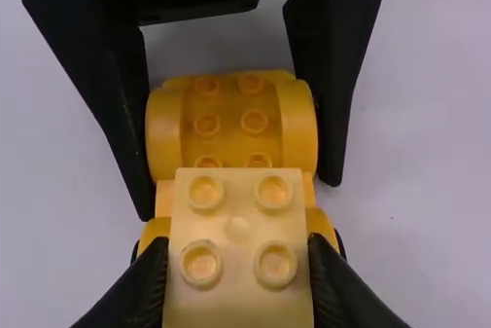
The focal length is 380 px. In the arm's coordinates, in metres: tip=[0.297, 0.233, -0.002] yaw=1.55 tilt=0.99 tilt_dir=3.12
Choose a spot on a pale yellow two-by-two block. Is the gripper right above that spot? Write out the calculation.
Pale yellow two-by-two block: pixel (236, 215)
Spot straight below the gripper: (238, 257)
Offset right in the picture: about 0.000 m
Offset up in the picture: about 0.008 m
Picture right, in the arm's axes = (cos(yaw), sin(yaw)) = (cos(1.55), sin(1.55)) = (0.021, 1.000)
Picture up, in the arm's axes = (-sin(yaw), cos(yaw)) = (-1.000, 0.021)
Move = offset right * picture right + offset up * picture up = 0.000 * (0.021, 1.000) + 0.008 * (-1.000, 0.021) = (-0.008, 0.000) m
New position = tip + move = (0.297, 0.233) + (-0.008, 0.000) = (0.289, 0.233) m
Distance to move = sqrt((-0.008)^2 + 0.000^2) = 0.008 m
Lined up (within 0.02 m)? 0.008 < 0.02, so yes
